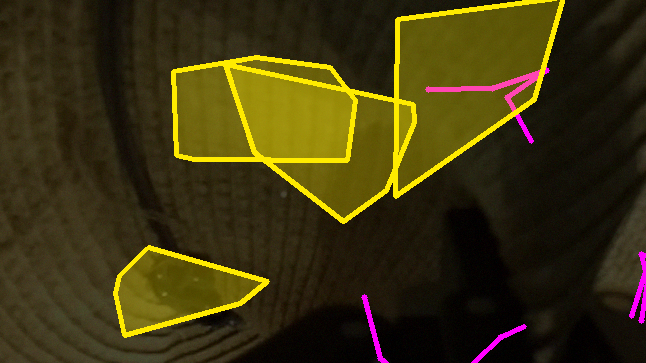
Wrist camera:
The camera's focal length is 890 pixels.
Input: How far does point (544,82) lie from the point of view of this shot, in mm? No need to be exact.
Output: 136 mm.
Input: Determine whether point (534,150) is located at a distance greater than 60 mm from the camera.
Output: Yep.
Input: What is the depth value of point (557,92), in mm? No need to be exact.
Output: 135 mm.
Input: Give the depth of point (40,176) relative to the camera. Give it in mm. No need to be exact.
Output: 197 mm.
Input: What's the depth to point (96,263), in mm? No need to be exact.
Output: 213 mm.
